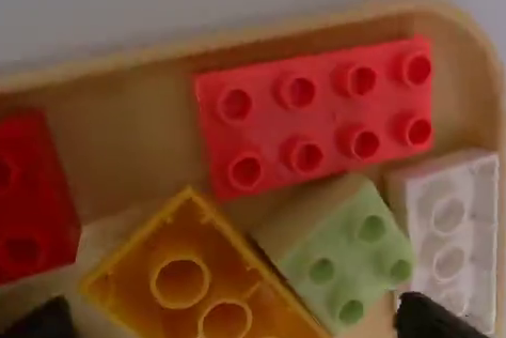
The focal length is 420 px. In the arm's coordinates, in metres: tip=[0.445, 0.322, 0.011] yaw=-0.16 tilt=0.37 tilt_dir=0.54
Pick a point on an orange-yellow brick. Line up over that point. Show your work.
Orange-yellow brick: pixel (215, 308)
Going straight down, the gripper lands at: (232, 308)
Offset right in the picture ≈ -0.003 m
Offset up in the picture ≈ -0.001 m
Picture right, in the arm's axes = (cos(yaw), sin(yaw)) = (cos(-0.16), sin(-0.16)) = (0.987, -0.159)
Picture up, in the arm's axes = (-sin(yaw), cos(yaw)) = (0.159, 0.987)
Move = offset right × picture right + offset up × picture up = -0.003 × (0.987, -0.159) + (-0.001) × (0.159, 0.987) = (-0.003, -0.001) m
Goal = tip + move = (0.445, 0.322) + (-0.003, -0.001) = (0.442, 0.321) m
Length of the move = √((-0.003)² + (-0.001)²) = 0.003 m
Lined up already (within 0.02 m)? 0.003 < 0.02, so yes
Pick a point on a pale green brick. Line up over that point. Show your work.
Pale green brick: pixel (356, 254)
Going straight down, the gripper lands at: (232, 308)
Offset right in the picture ≈ 0.035 m
Offset up in the picture ≈ 0.008 m
Picture right, in the arm's axes = (cos(yaw), sin(yaw)) = (cos(-0.16), sin(-0.16)) = (0.987, -0.159)
Picture up, in the arm's axes = (-sin(yaw), cos(yaw)) = (0.159, 0.987)
Move = offset right × picture right + offset up × picture up = 0.035 × (0.987, -0.159) + 0.008 × (0.159, 0.987) = (0.036, 0.002) m
Goal = tip + move = (0.445, 0.322) + (0.036, 0.002) = (0.481, 0.324) m
Length of the move = √(0.036² + 0.002²) = 0.036 m
Lined up already (within 0.02 m)? 0.036 ≥ 0.02, so no
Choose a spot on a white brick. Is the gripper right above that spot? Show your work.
White brick: pixel (447, 228)
Going straight down, the gripper lands at: (232, 308)
Offset right in the picture ≈ 0.071 m
Offset up in the picture ≈ 0.008 m
Picture right, in the arm's axes = (cos(yaw), sin(yaw)) = (cos(-0.16), sin(-0.16)) = (0.987, -0.159)
Picture up, in the arm's axes = (-sin(yaw), cos(yaw)) = (0.159, 0.987)
Move = offset right × picture right + offset up × picture up = 0.071 × (0.987, -0.159) + 0.008 × (0.159, 0.987) = (0.071, -0.003) m
Goal = tip + move = (0.445, 0.322) + (0.071, -0.003) = (0.516, 0.319) m
Length of the move = √(0.071² + (-0.003)²) = 0.071 m
Lined up (within 0.02 m)? 0.071 ≥ 0.02, so no
